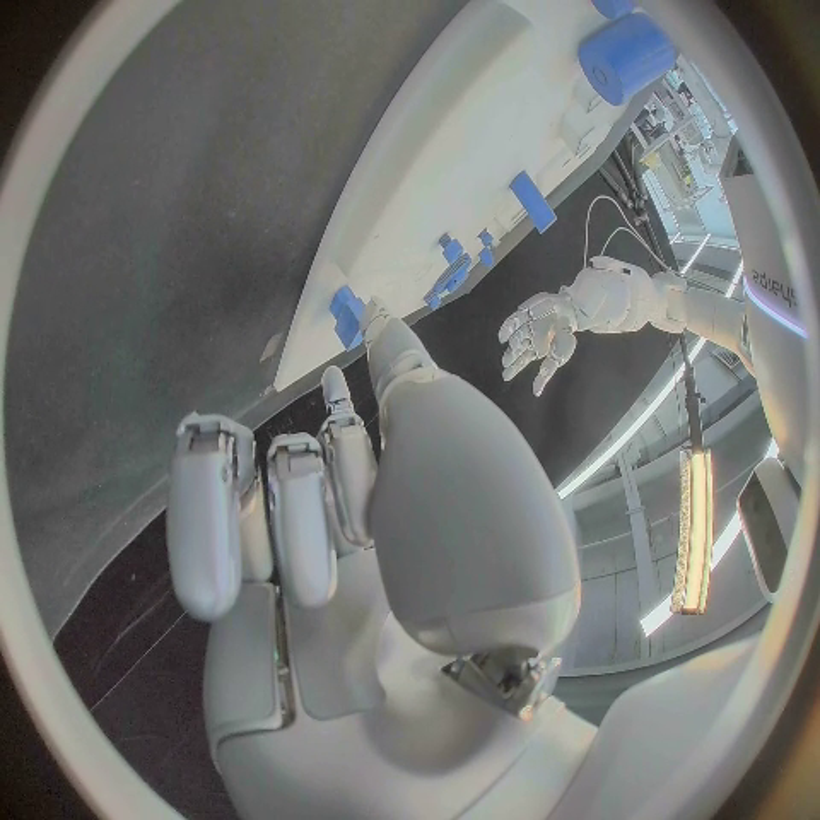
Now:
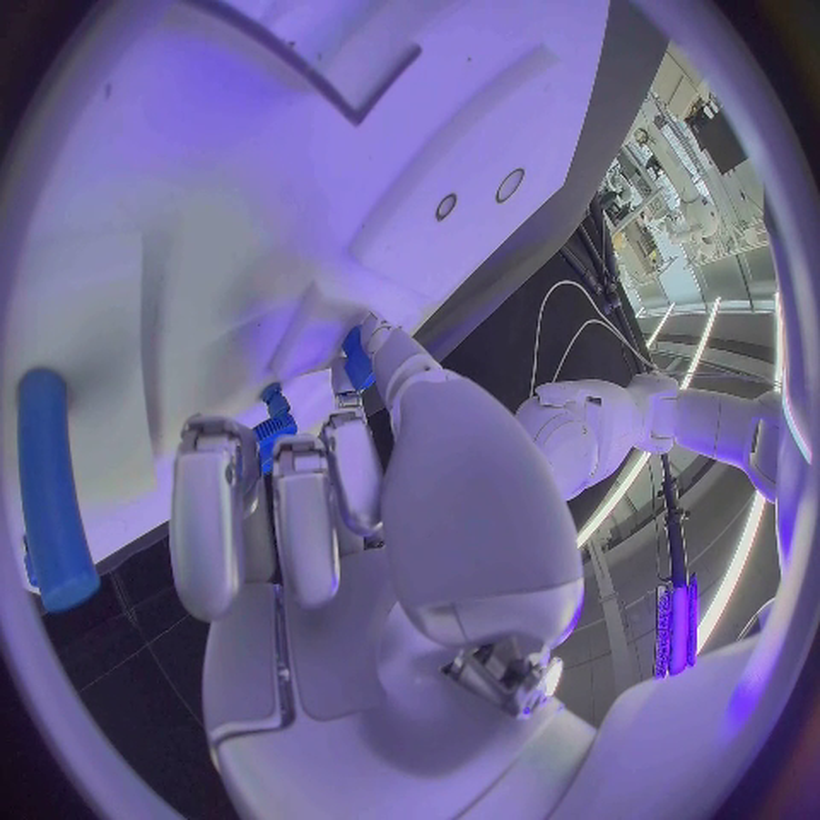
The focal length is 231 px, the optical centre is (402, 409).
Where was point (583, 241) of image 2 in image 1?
[616, 163]
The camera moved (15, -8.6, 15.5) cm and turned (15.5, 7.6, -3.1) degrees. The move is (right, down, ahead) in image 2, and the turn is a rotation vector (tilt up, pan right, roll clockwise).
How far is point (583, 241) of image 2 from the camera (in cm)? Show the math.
In image 1: (616, 163)
Lens distortion: too large to triangulate
Depth ≈ 49.1 cm
